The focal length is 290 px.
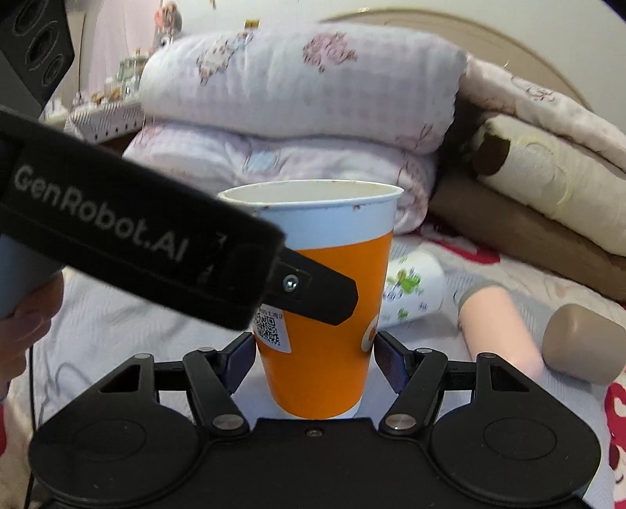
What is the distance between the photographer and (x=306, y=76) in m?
0.34

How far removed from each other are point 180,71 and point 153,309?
0.44m

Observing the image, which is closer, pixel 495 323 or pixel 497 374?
pixel 497 374

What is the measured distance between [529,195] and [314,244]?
0.50m

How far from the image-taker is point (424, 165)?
0.45 m

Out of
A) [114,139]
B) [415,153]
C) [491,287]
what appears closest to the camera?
[491,287]

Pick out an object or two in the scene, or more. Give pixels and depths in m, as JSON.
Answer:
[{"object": "blankets", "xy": [297, 90], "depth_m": 0.362}, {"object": "cup", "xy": [326, 359], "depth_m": 0.108}]

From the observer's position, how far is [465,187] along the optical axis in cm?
45.8

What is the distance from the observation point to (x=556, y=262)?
406 mm

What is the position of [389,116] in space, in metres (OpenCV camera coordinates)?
(0.105, -0.217, 0.356)

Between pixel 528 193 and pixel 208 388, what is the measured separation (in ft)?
1.74

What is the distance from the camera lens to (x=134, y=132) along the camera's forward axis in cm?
94.0

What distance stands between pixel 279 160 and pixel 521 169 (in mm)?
402

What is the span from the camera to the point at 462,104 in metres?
0.44

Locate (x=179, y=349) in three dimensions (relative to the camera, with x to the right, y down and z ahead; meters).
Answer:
(-0.113, 0.065, 0.218)

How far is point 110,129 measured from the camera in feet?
2.71

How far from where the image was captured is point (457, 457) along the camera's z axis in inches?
1.69

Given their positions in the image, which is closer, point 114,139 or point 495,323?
point 495,323
